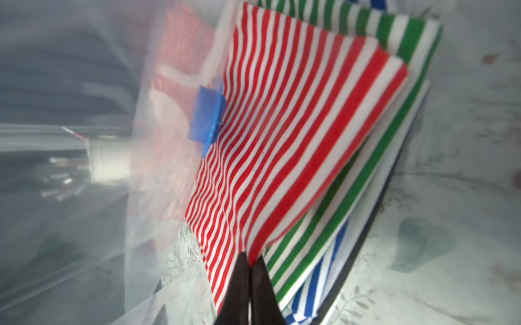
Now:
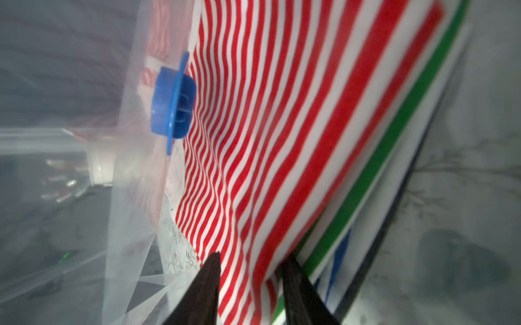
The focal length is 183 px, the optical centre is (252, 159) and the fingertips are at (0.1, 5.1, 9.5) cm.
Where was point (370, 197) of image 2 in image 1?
[364, 193]
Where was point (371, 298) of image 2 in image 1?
[363, 271]
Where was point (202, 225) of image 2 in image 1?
[207, 219]
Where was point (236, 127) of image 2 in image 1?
[245, 134]
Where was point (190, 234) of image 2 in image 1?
[196, 228]
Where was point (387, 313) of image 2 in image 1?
[375, 282]
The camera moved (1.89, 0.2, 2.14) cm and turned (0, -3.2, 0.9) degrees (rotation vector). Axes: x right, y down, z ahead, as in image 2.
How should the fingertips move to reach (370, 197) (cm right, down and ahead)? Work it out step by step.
Same point in image 1: (364, 193)
Lens distortion: small
Without the rotation = (364, 193) rotated by (0, 3.2, -0.9) degrees = (379, 192)
Disparity in x = 379 - 370 = 9 px, too small to triangulate
Depth ≈ 8.1 cm
Right of the camera = (x - centre x) × depth / focal length = (370 - 252) × 8.1 / 183 = 5.2 cm
Down from the camera = (y - centre y) × depth / focal length = (197 - 159) × 8.1 / 183 = 1.7 cm
Offset = (right, down, depth) - fingertips = (5.2, 1.7, 8.1) - (0.1, 5.1, 9.5) = (5.1, -3.4, -1.4) cm
Between the fingers? no
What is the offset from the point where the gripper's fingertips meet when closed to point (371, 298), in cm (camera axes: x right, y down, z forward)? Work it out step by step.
Same point in image 1: (363, 271)
Lens distortion: small
Without the rotation = (363, 271) rotated by (0, 3.2, -0.9) degrees = (379, 273)
Disparity in y = 273 - 298 = -25 px
Pixels from centre = 273 - 159 = 114 px
Depth = (focal length × move down - pixels from centre × move ahead) / disparity = (183 × 0.2 - 114 × 2.14) / (-25) = (36.6 - 243.96) / (-25) = -207.36 / (-25) = 8.3 cm
Right of the camera ≈ 5.4 cm
Down from the camera ≈ 5.9 cm
Offset = (right, down, depth) - fingertips = (5.4, 5.9, 8.3) - (0.1, 5.1, 9.5) = (5.3, 0.8, -1.2) cm
Between the fingers? no
